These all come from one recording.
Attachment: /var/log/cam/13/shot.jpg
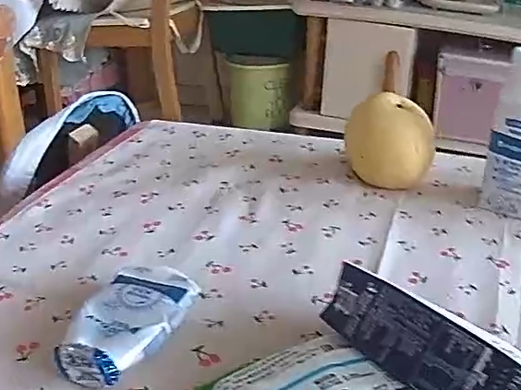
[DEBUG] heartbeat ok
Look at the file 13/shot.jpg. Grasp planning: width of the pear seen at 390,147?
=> 2.9in
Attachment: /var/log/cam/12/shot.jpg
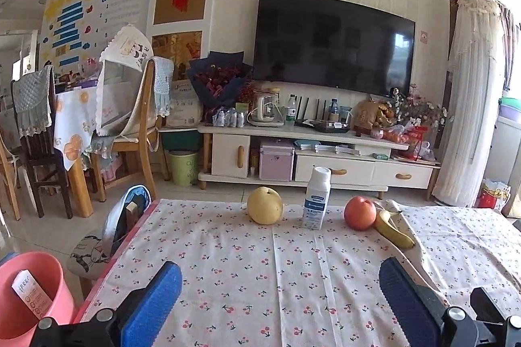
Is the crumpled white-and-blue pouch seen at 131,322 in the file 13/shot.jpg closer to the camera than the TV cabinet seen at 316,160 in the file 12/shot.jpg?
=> yes
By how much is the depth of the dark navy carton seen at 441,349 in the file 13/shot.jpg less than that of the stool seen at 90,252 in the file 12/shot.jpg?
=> 14.6in
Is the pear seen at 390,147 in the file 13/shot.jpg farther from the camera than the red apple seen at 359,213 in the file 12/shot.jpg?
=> no
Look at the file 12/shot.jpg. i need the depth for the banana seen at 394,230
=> 20.0in
